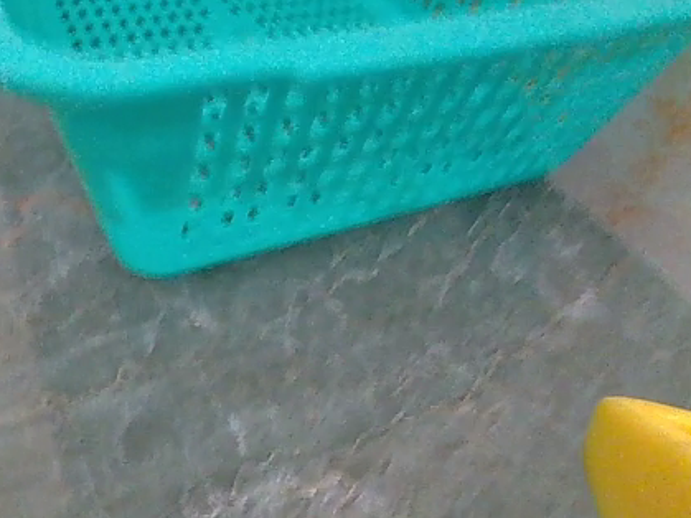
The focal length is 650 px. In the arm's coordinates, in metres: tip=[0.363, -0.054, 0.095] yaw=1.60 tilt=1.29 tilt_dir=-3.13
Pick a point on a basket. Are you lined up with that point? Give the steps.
Basket: pixel (296, 20)
Going straight down, the gripper lands: below the image
Error right in the image ≈ 0.022 m
Error up in the image ≈ 0.281 m
Image right, in the arm's axes = (cos(yaw), sin(yaw)) = (cos(1.60), sin(1.60)) = (-0.029, 1.000)
Image up, in the arm's axes = (-sin(yaw), cos(yaw)) = (-1.000, -0.029)
Move = error right × image right + error up × image up = 0.022 × (-0.029, 1.000) + 0.281 × (-1.000, -0.029) = (-0.282, 0.014) m
Target = tip + move = (0.363, -0.054) + (-0.282, 0.014) = (0.081, -0.040) m
Distance to move = √((-0.282)² + 0.014²) = 0.282 m
Lined up (within 0.02 m)? 0.282 ≥ 0.02, so no
